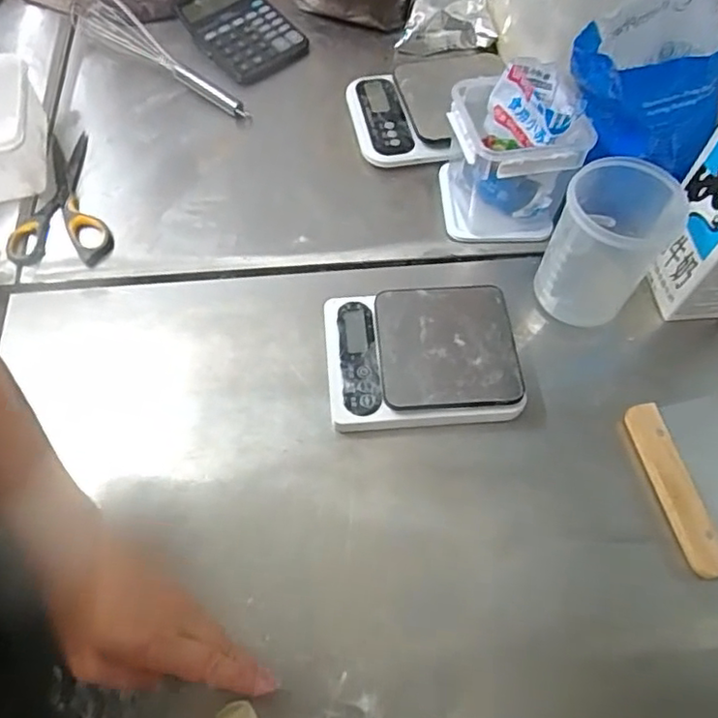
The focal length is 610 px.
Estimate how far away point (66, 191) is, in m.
0.665
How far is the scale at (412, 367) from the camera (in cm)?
56.9
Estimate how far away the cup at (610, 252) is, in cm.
57.5
